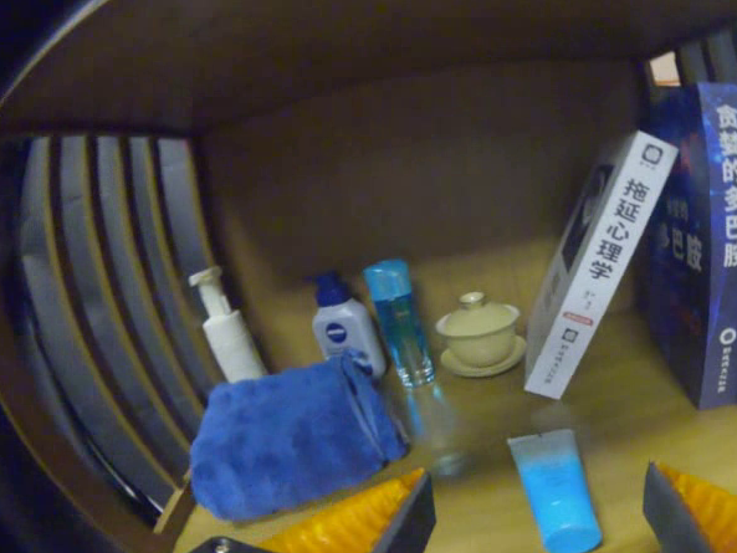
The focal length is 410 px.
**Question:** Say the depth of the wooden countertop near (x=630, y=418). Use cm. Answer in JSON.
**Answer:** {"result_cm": 23.3}

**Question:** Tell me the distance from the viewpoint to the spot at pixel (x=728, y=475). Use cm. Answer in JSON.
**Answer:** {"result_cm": 14.0}

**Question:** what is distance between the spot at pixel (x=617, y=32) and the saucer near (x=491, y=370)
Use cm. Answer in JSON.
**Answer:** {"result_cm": 39.0}

